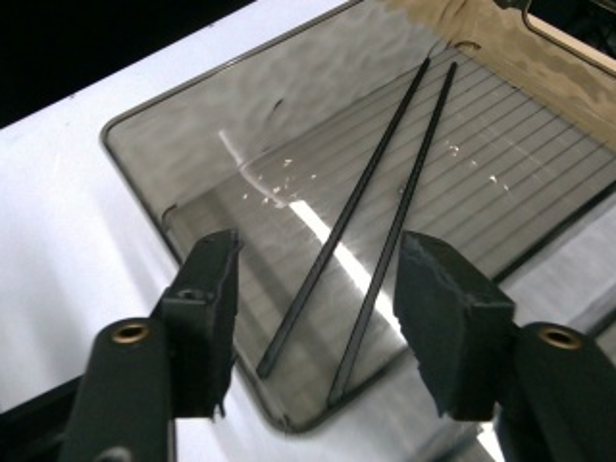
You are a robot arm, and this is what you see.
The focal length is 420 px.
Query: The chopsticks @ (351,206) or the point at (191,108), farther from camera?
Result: the chopsticks @ (351,206)
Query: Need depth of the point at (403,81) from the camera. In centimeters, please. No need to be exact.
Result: around 29 cm
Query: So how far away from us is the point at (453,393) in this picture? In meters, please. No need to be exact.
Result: around 0.08 m
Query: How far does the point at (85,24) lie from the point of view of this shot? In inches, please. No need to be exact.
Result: around 14 in
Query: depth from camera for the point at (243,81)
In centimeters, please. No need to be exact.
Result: around 22 cm
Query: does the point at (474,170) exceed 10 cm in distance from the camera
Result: yep
